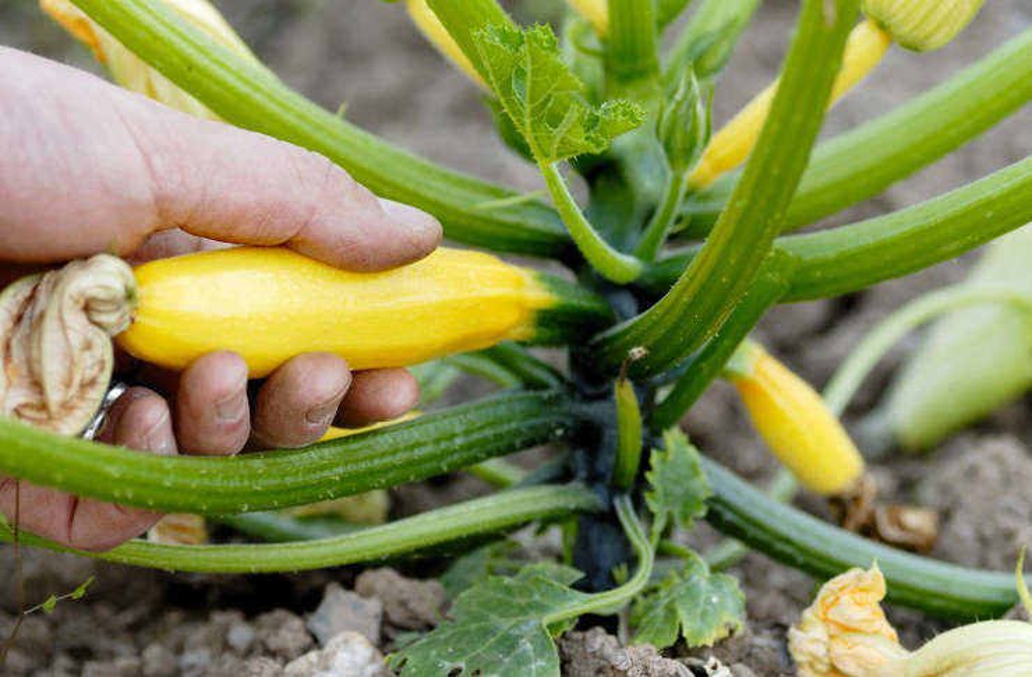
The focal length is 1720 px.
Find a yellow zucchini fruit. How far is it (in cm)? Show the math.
Position in the image: (346, 310)
Opposite edges: (137, 310), (610, 310)
Size in the image = 610 - 137 = 473 px
Physical size ≈ 12.3 cm
Distance = focal length × physical size / size in the image = 1720 × 12.3 / 473 = 44.7 cm
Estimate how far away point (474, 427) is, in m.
0.488
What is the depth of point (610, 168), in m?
0.532
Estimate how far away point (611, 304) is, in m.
0.523
